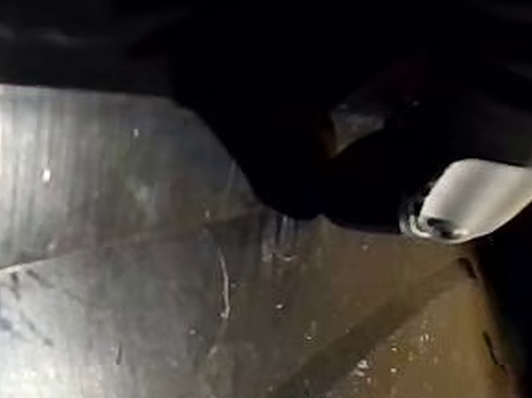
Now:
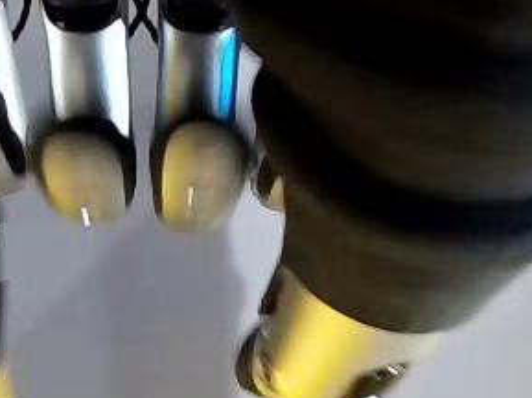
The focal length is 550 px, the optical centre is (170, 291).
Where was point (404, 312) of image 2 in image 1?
on the gripper
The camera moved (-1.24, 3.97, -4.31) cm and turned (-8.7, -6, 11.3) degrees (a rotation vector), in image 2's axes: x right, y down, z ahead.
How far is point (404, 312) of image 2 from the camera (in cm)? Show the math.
Same point in image 1: it moves with the camera, so can't triangulate
Depth by eye ≈ 7.5 cm
